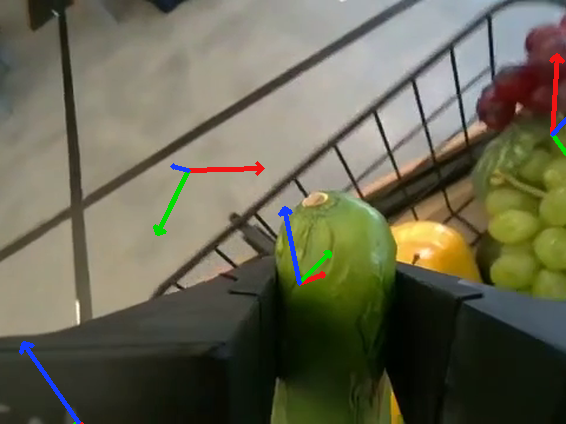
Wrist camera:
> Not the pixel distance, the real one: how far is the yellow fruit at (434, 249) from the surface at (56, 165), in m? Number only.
2.4
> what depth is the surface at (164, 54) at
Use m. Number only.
2.2
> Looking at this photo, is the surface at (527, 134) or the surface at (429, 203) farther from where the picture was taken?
surface at (429, 203)
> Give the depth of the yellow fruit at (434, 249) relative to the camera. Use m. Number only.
0.2
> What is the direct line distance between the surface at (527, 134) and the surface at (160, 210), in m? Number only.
1.6
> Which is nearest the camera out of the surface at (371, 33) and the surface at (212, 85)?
surface at (371, 33)
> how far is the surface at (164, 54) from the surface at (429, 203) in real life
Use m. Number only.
2.3
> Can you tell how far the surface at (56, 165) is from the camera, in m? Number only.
2.1
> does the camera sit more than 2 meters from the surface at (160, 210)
Nope
